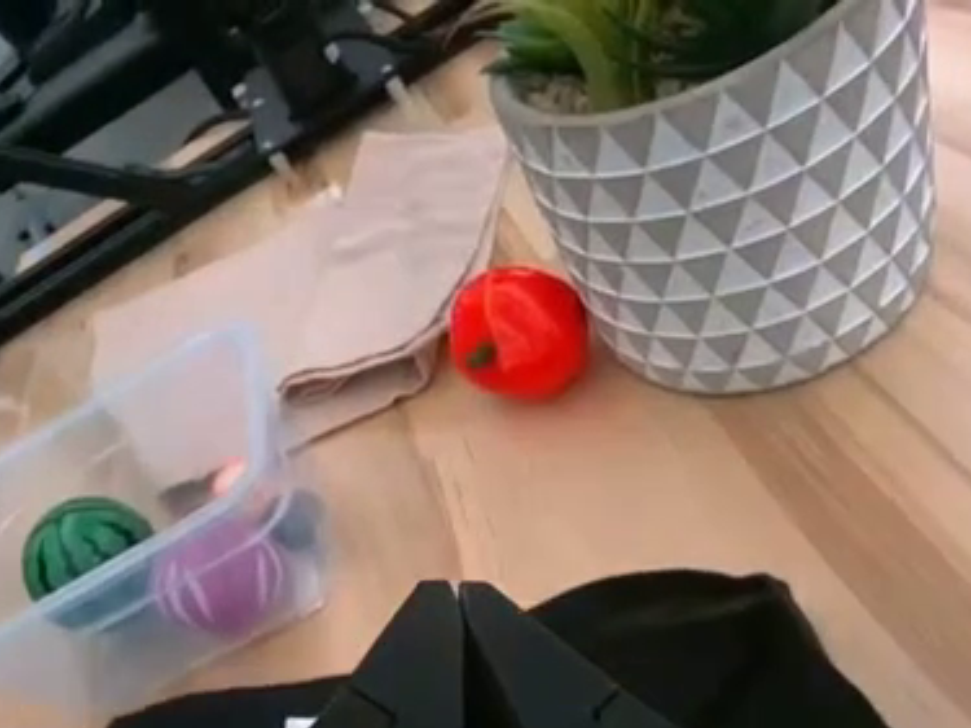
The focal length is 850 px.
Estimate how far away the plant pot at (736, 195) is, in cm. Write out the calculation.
True size ~ 12.1 cm
Edges: (559, 249), (931, 167)
Size in the image = sqrt((931 - 559)**2 + (249 - 167)**2) = 381 px
Distance from the camera = focal length * true size / size in the image = 850 * 12.1 / 381 = 27.0 cm
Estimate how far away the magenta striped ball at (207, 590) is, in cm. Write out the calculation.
True size ~ 4.9 cm
Edges: (166, 615), (275, 550)
Size in the image = sqrt((275 - 166)**2 + (615 - 550)**2) = 127 px
Distance from the camera = focal length * true size / size in the image = 850 * 4.9 / 127 = 32.8 cm
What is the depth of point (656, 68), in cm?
24.3
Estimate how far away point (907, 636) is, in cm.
23.7
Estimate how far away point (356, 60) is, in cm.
66.4
